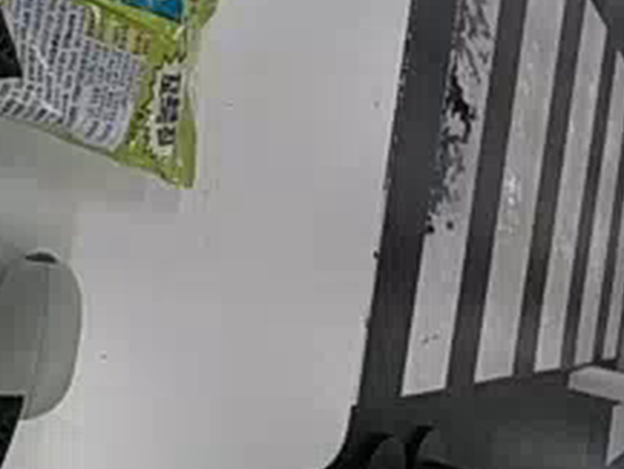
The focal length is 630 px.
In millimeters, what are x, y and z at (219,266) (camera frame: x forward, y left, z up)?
(410, 62, -21)

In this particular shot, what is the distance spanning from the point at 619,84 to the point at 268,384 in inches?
194.26

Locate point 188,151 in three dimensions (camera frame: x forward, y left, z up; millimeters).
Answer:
(341, 69, 46)

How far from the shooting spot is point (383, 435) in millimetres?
2292

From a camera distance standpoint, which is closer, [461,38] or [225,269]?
[225,269]

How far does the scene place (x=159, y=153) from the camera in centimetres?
32.0

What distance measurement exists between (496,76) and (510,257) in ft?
2.97

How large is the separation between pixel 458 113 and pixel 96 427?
7.806 ft

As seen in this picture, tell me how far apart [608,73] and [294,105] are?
4.54 m

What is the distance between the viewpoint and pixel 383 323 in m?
2.21

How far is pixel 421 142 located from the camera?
2.30 metres

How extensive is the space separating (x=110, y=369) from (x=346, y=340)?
9.91 inches

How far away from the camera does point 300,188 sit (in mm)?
474

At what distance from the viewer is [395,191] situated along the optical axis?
2.18 m

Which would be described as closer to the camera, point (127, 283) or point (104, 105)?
point (104, 105)

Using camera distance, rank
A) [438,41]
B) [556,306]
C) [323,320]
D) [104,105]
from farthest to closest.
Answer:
1. [556,306]
2. [438,41]
3. [323,320]
4. [104,105]

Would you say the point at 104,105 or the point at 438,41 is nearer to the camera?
the point at 104,105

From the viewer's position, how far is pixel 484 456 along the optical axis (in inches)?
126.35

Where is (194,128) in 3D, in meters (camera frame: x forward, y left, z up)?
(0.347, 0.067, 0.060)

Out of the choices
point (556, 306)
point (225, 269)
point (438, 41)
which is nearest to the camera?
point (225, 269)

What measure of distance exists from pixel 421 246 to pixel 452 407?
0.84m

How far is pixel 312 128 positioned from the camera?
0.48 metres

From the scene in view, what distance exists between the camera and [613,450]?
6.12m
